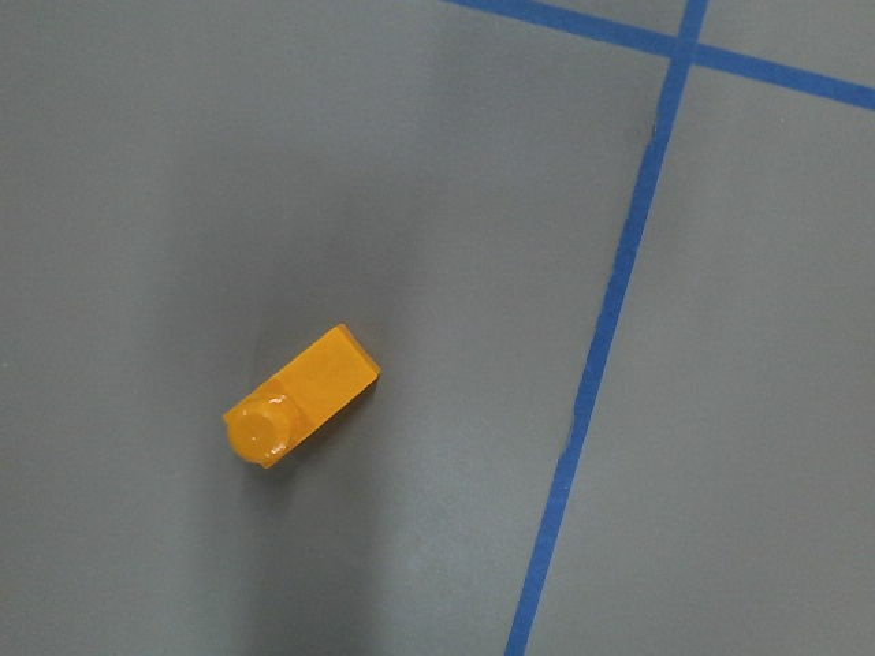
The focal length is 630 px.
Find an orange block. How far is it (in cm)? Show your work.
Location: (298, 397)
Edges: (235, 451), (362, 348)
Apparent size = sqrt((362 - 235)^2 + (451 - 348)^2) = 164 px
Actual size: about 7.2 cm
Distance = focal length * actual size / apparent size = 630 * 7.2 / 164 = 27.7 cm
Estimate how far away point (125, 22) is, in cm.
30.2
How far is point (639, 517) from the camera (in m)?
0.319
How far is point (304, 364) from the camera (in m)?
0.286
